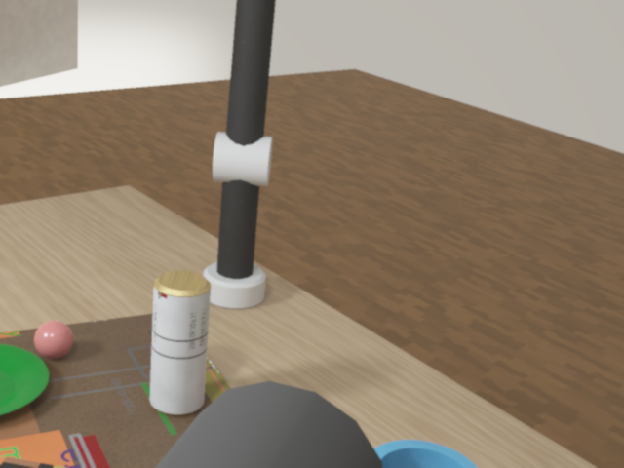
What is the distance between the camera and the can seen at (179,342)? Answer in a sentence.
The depth is 867 mm.
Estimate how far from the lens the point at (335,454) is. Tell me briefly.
Roughly 251 mm from the viewpoint.
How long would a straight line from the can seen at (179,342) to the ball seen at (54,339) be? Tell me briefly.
169 mm
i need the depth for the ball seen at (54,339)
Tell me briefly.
Roughly 957 mm from the viewpoint.
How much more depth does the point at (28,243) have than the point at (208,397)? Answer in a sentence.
The point at (28,243) is 320 mm farther back.
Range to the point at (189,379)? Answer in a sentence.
I'd estimate 886 mm.
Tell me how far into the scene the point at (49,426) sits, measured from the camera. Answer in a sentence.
Its depth is about 864 mm.
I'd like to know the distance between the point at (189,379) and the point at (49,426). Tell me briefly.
Just about 136 mm.
